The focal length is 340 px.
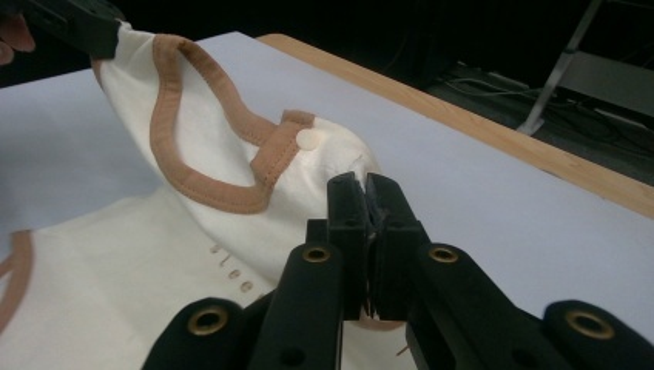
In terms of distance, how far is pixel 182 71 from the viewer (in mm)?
169

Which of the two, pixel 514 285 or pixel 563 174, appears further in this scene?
pixel 563 174

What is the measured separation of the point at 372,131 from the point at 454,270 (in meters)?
0.336

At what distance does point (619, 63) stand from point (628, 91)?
0.405 ft

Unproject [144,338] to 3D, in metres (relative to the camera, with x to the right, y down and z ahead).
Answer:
(-0.111, 0.094, 0.203)

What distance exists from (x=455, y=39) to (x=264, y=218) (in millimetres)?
2033

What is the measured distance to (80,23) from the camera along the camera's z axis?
16.6cm

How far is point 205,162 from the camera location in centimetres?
15.1

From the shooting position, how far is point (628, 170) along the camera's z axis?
142.1 cm

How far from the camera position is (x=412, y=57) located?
5.060ft

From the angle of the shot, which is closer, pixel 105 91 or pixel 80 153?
pixel 105 91

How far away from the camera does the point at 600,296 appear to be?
0.244 metres

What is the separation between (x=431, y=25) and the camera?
58.22 inches

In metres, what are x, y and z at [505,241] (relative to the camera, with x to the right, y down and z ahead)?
(0.149, 0.047, 0.278)

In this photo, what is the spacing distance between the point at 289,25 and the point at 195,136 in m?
1.247

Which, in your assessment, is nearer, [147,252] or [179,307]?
[179,307]

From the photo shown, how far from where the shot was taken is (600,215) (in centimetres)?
31.0

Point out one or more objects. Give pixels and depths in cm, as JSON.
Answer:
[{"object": "bodysuit", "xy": [222, 154], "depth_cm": 15.1}]
